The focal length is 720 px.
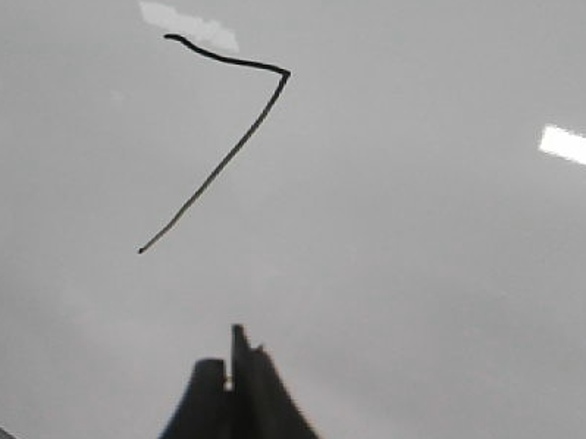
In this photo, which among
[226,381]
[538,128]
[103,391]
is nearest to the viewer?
[226,381]

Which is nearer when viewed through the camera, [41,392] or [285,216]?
[285,216]

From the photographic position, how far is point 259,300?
0.383m

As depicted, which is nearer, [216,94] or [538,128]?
[538,128]

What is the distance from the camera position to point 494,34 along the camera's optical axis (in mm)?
345

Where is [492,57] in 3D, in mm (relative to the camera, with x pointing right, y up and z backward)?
(91, 75, -346)

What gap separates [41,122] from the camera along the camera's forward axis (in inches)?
17.08

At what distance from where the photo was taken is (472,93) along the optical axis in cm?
34.9

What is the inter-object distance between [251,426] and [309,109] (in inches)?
11.74

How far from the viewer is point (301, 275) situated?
1.232 feet

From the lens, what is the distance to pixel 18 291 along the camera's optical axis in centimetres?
44.4

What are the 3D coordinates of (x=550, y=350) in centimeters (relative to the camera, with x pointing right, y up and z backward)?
(11.3, -5.8, -33.7)

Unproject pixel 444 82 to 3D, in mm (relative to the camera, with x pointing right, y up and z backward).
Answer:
(71, 65, -353)

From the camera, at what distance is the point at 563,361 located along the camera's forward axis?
1.099 feet

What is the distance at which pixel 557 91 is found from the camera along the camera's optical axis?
1.104 feet

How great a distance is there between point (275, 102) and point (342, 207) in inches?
2.64

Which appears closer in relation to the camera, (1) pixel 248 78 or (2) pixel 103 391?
(1) pixel 248 78

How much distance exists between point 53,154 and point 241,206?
0.130 meters

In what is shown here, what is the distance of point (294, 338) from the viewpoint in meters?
0.376

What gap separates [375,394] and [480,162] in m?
0.123

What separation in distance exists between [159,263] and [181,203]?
0.122 ft

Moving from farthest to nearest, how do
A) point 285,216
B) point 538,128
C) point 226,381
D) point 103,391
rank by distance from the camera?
point 103,391 → point 285,216 → point 538,128 → point 226,381

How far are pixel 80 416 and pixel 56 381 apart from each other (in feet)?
0.087
